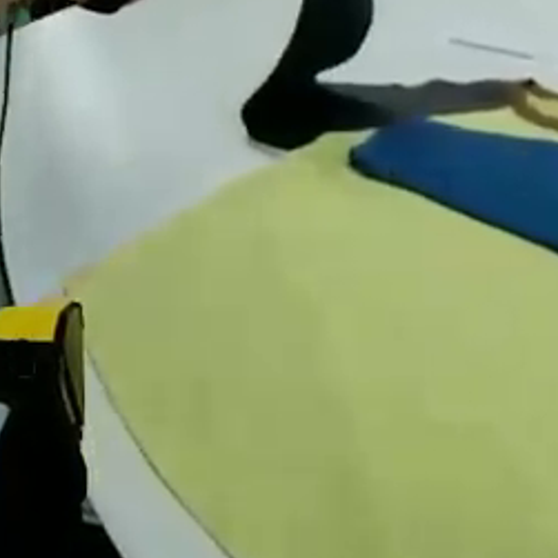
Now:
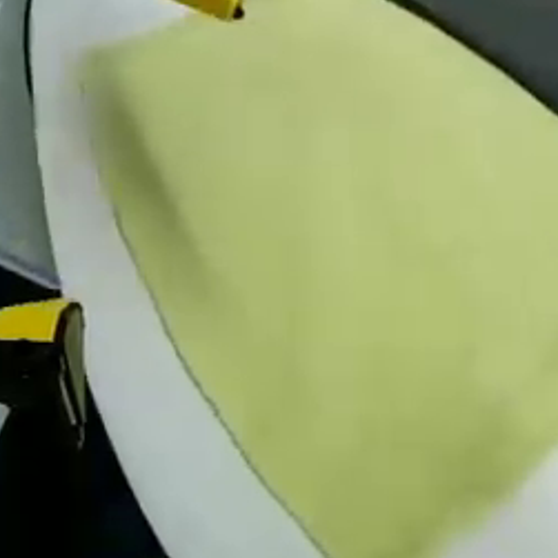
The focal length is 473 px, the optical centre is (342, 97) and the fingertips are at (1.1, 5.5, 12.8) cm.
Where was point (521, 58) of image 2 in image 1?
[509, 213]
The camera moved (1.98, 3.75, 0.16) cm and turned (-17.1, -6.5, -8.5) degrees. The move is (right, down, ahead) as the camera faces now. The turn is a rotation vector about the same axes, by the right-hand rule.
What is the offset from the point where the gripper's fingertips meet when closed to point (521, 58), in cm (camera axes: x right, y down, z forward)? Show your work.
In image 1: (509, 213)
Lens distortion: too large to triangulate
Depth by eye ≈ 28.2 cm
Right of the camera ≈ 11.2 cm
Down from the camera ≈ -2.4 cm
From the fingertips = (right, down, depth) − fingertips = (11.2, -2.4, 28.2) − (1.1, 5.5, 12.8) = (10.1, -7.9, 15.4) cm
Would closing now pinch that exact spot? no
